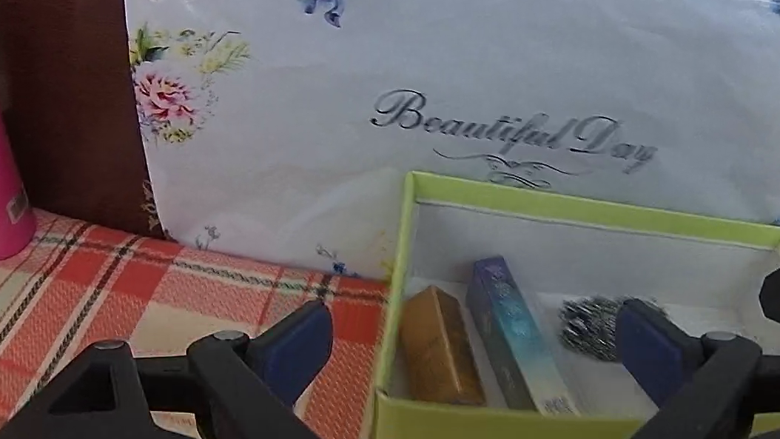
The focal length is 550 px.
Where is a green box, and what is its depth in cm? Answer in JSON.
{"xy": [599, 218], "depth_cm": 34.5}
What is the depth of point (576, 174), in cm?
33.6
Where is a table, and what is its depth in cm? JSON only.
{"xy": [111, 280], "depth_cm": 31.3}
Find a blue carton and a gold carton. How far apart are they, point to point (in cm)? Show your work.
Blue carton: pixel (518, 343), depth ≈ 29.8 cm
Gold carton: pixel (440, 351), depth ≈ 28.5 cm
Offset across the image ≈ 4.3 cm
Depth offset = 29.8 − 28.5 = 1.3 cm
Distance = √(offset across the image² + depth offset²) = √(4.3² + 1.3²) = 4.5 cm
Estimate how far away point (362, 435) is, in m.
0.273
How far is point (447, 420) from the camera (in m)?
0.210
